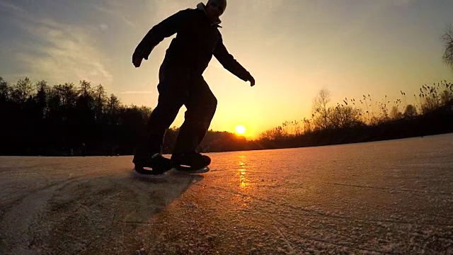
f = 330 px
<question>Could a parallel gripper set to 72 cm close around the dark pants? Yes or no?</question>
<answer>yes</answer>
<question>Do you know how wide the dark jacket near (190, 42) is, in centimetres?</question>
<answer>around 46 cm</answer>
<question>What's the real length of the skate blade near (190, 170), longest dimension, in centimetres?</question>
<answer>around 28 cm</answer>
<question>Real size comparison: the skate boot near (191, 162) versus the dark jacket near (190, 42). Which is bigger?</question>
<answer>the dark jacket</answer>
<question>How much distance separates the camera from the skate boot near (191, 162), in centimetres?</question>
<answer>around 248 cm</answer>
